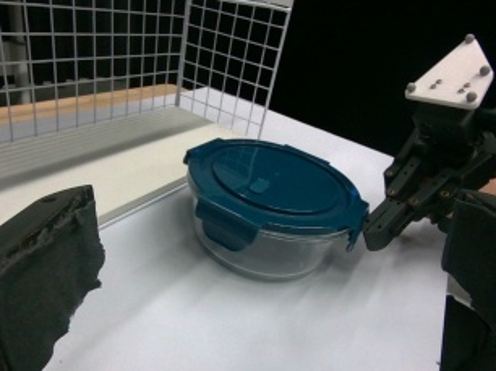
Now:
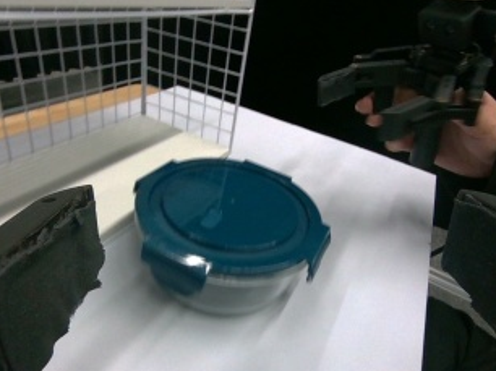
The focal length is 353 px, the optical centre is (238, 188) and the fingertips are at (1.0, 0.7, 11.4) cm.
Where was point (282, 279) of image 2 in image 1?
[326, 243]
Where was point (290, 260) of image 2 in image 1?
[333, 226]
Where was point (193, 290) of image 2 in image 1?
[243, 244]
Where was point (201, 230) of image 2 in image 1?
[251, 193]
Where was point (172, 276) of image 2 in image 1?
[224, 231]
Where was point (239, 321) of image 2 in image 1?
[279, 287]
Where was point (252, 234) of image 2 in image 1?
[297, 200]
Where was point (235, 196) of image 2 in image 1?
[279, 171]
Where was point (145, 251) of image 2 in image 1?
[200, 207]
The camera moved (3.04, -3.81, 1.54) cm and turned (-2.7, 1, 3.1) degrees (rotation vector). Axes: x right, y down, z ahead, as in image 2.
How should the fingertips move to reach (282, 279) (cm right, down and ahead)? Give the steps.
In image 1: (326, 243)
Lens distortion: small
Corrected for the turn = (326, 243) rotated by (2.7, -1, -3.1) degrees = (321, 221)
Disparity in y = 221 - 279 = -58 px
Pixels from centre = 221 - 188 = 33 px
Depth = (focal length · move down - pixels from centre · move ahead) / disparity = (353 · (-3.81) - 33 · 1.54) / (-58) = (-1344.93 - 50.82) / (-58) = -1395.75 / (-58) = 24.1 cm
Right of the camera = (x - centre x) · depth / focal length = (282 - 238) · 24.1 / 353 = 3.0 cm
Down from the camera = (y - centre y) · depth / focal length = (279 - 188) · 24.1 / 353 = 6.2 cm
From the fingertips = (right, down, depth) - fingertips = (3.0, 6.2, 24.1) - (1.0, 0.7, 11.4) = (2.0, 5.5, 12.7) cm
Between the fingers? no
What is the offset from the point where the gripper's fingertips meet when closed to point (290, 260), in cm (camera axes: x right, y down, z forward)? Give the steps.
In image 1: (333, 226)
Lens distortion: small
Corrected for the turn = (333, 226) rotated by (2.7, -1, -3.1) degrees = (328, 204)
Disparity in y = 204 - 260 = -56 px
Pixels from centre = 204 - 188 = 16 px
Depth = (focal length · move down - pixels from centre · move ahead) / disparity = (353 · (-3.81) - 16 · 1.54) / (-56) = (-1344.93 - 24.64) / (-56) = -1369.57 / (-56) = 24.5 cm
Right of the camera = (x - centre x) · depth / focal length = (290 - 238) · 24.5 / 353 = 3.6 cm
Down from the camera = (y - centre y) · depth / focal length = (260 - 188) · 24.5 / 353 = 5.0 cm
From the fingertips = (right, down, depth) - fingertips = (3.6, 5.0, 24.5) - (1.0, 0.7, 11.4) = (2.6, 4.3, 13.1) cm
Between the fingers? no
